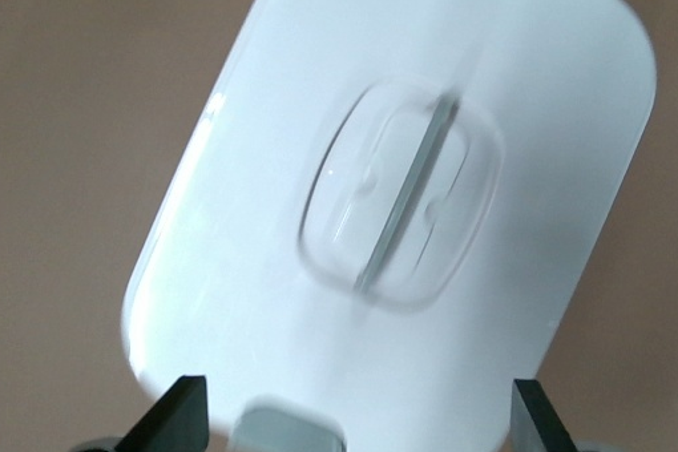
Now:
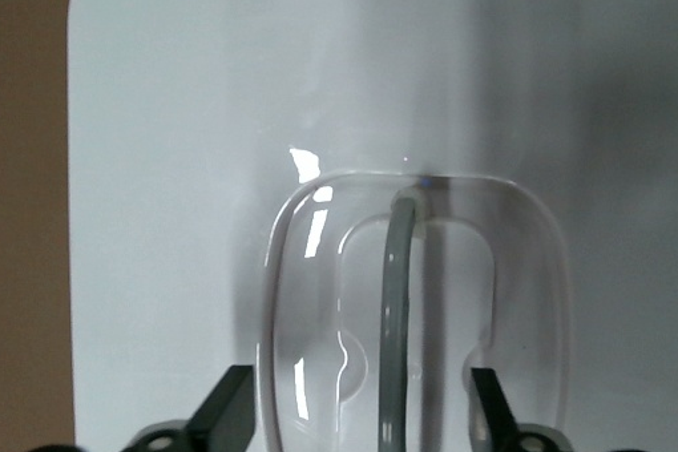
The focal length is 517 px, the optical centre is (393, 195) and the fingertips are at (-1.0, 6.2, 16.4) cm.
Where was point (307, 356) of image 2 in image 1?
[345, 166]
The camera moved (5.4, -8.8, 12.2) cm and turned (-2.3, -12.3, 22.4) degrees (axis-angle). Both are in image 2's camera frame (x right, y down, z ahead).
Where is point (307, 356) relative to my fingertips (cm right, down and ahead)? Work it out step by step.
In image 1: (345, 166)
Lens distortion: small
With the camera's turn undone = (345, 166) rotated by (2.3, 12.3, -22.4) degrees = (442, 145)
Shift in y = 145 - 356 = -211 px
Pixels from centre = 145 - 195 = -50 px
Depth = (focal length * move down - pixels from centre * move ahead) / shift = (517 * (-8.8) - (-50) * 12.2) / (-211) = (-4549.6 - (-610)) / (-211) = -3939.6 / (-211) = 18.7 cm
Right of the camera = (x - centre x) * depth / focal length = (307 - 393) * 18.7 / 517 = -3.1 cm
Down from the camera = (y - centre y) * depth / focal length = (356 - 195) * 18.7 / 517 = 5.8 cm
Offset = (right, down, depth) - fingertips = (-3.1, 5.8, 18.7) - (-1.0, 6.2, 16.4) = (-2.1, -0.4, 2.3) cm
If I closed now, would that point be between the fingertips? no
